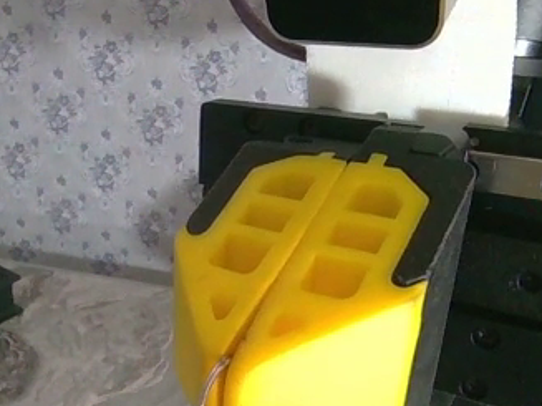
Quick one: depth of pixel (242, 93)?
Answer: The depth is 72.3 centimetres.
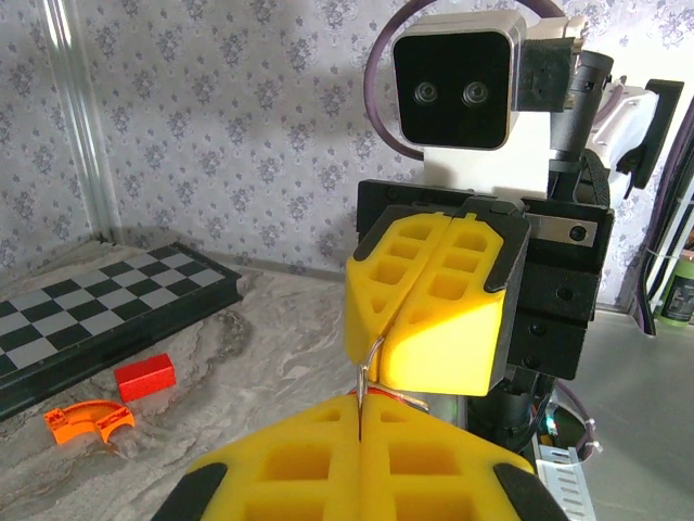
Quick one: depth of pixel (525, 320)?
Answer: The depth is 16.8 centimetres.
